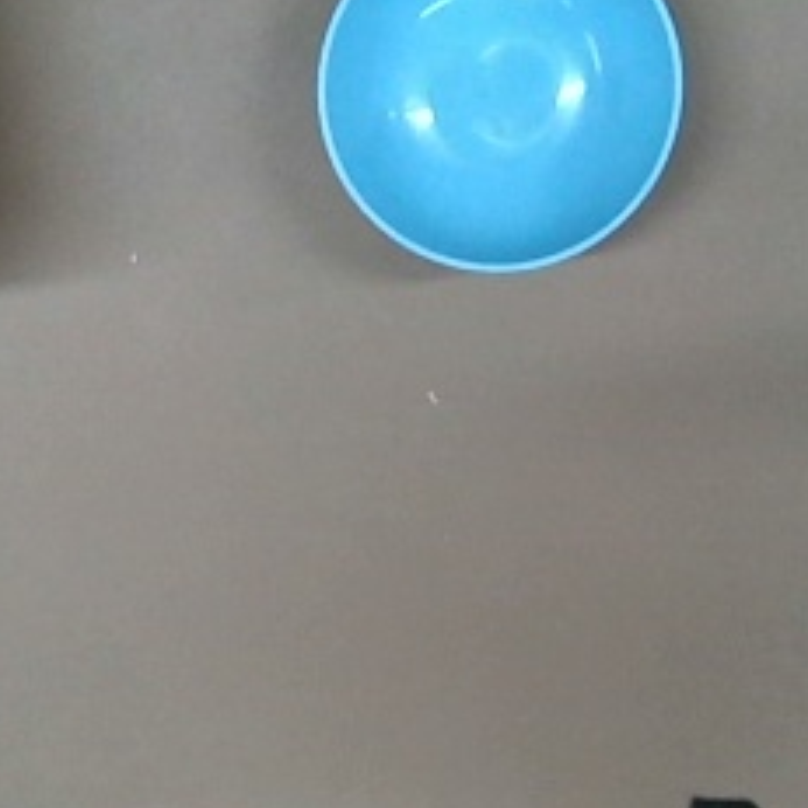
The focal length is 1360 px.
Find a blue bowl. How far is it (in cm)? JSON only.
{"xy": [505, 47], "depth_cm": 53.8}
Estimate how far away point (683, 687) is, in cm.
60.4
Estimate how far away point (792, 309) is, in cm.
57.0
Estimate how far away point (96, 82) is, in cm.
56.7
